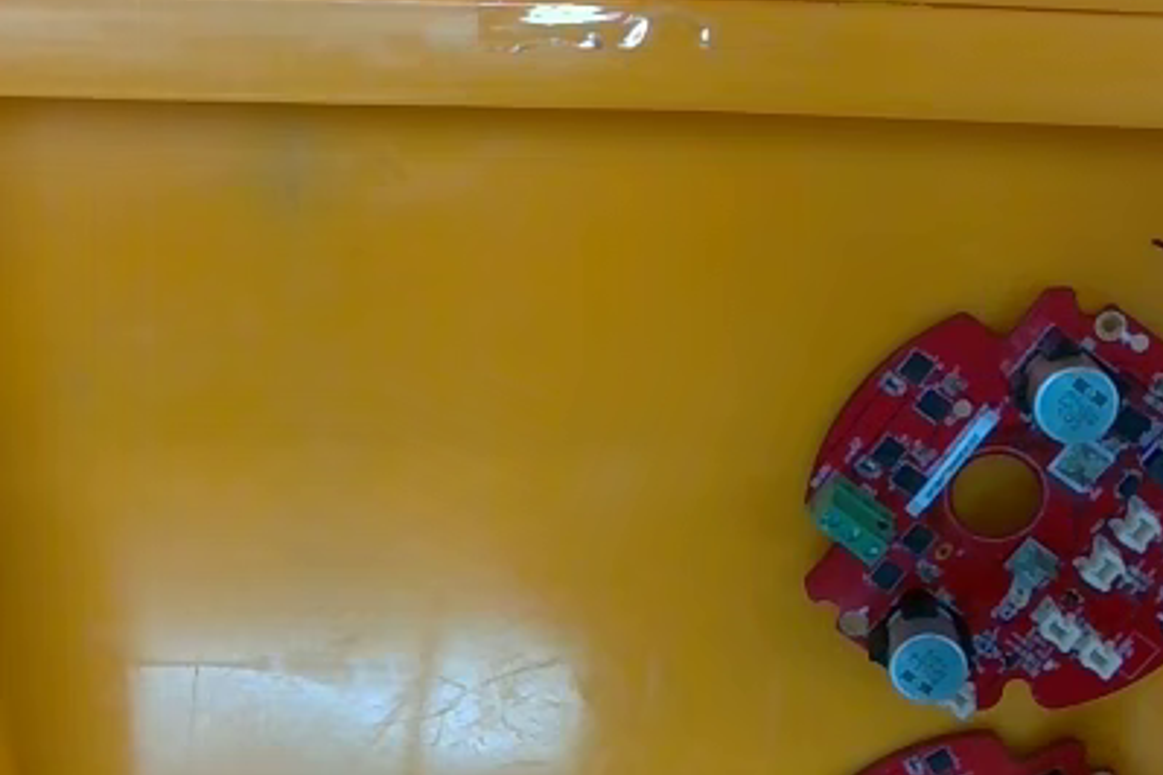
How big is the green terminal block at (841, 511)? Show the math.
Physical span ~ 1.8 cm
Edges: (815, 492), (886, 543)
Span in the image = sqrt((886 - 815)**2 + (543 - 492)**2) = 87 px
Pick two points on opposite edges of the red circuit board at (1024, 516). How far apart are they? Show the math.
Physical span ~ 7.2 cm
Edges: (953, 614), (1155, 339)
Span in the image = sqrt((1155 - 953)**2 + (614 - 339)**2) = 341 px
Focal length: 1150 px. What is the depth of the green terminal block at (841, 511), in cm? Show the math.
Depth = focal length * physical span / span in the image = 1150 * 1.8 / 87 = 23.8 cm
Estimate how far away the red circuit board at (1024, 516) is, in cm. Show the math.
Depth = focal length * physical span / span in the image = 1150 * 7.2 / 341 = 24.3 cm
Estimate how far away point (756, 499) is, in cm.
25.0
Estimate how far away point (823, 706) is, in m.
0.27
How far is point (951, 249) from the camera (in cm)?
23.1
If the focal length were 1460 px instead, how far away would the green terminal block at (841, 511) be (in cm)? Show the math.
Depth = focal length * physical span / span in the image = 1460 * 1.8 / 87 = 30.2 cm
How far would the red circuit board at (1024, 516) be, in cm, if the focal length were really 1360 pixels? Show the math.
Depth = focal length * physical span / span in the image = 1360 * 7.2 / 341 = 28.7 cm
